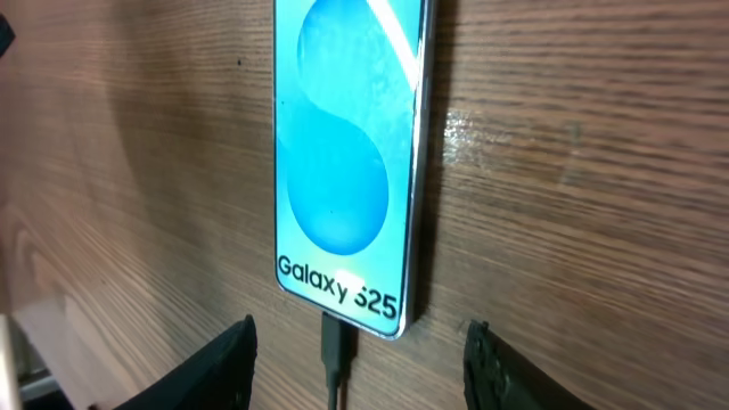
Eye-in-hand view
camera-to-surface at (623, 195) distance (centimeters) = 9.2
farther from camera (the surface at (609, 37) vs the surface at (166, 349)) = surface at (166, 349)
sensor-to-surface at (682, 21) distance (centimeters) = 8.1
